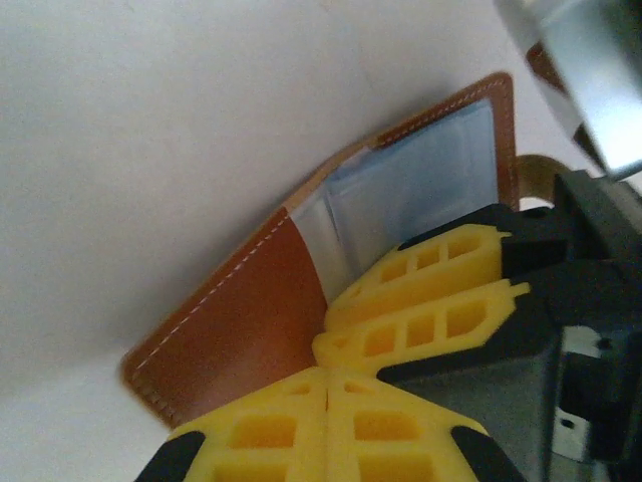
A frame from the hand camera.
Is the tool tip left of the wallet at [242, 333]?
No
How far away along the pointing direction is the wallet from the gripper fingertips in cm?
2
